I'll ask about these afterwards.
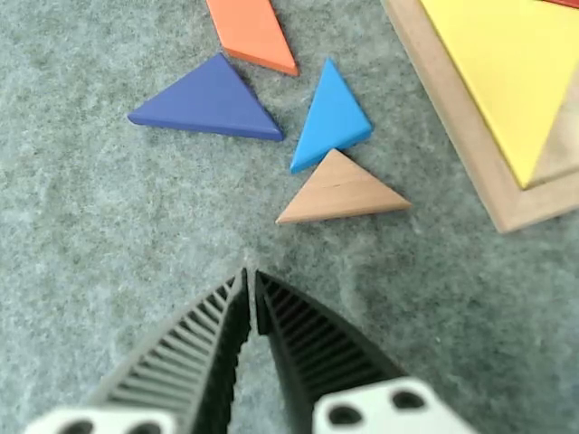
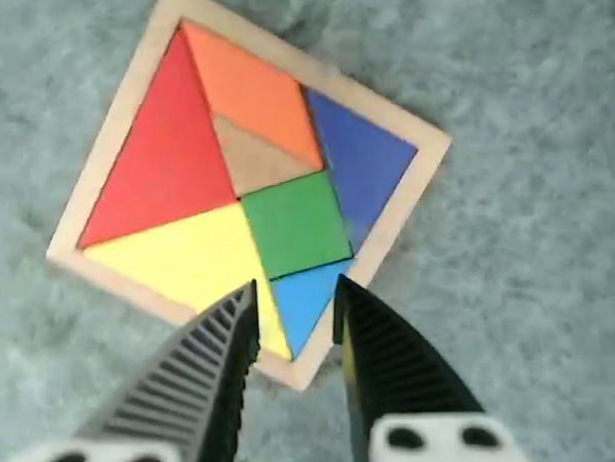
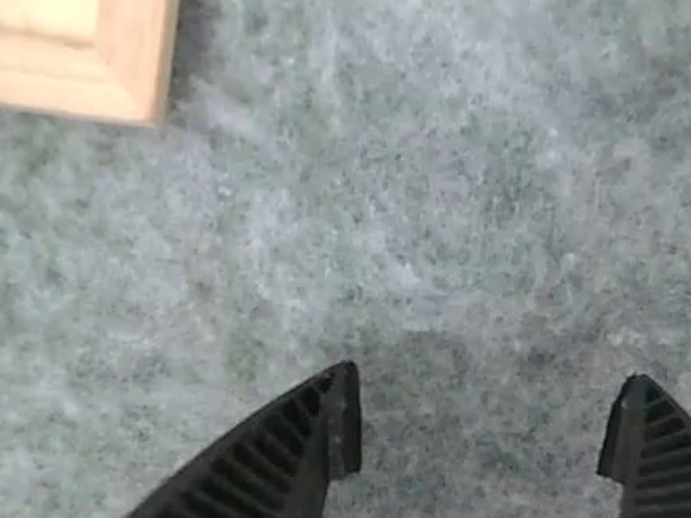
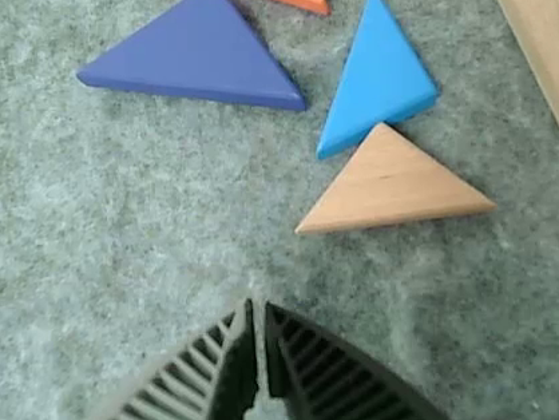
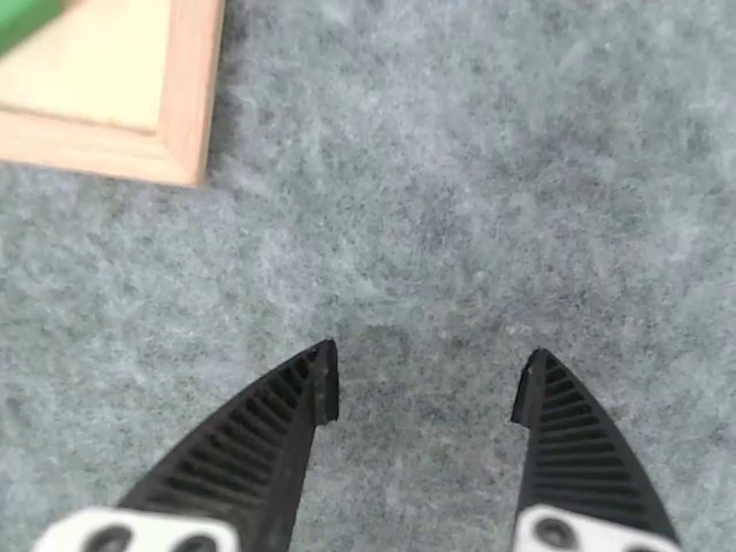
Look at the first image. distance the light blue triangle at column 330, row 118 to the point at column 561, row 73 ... 3.1 inches
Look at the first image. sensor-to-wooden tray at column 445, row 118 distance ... 5.7 inches
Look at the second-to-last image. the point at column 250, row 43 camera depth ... 6.3 inches
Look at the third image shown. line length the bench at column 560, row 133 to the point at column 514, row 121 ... 0.3 inches
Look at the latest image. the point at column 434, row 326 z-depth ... 5.3 inches
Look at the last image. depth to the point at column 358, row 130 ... 5.1 inches
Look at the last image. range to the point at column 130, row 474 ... 5.0 inches
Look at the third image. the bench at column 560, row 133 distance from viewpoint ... 4.9 inches
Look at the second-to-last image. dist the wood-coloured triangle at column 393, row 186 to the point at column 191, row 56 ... 2.5 inches
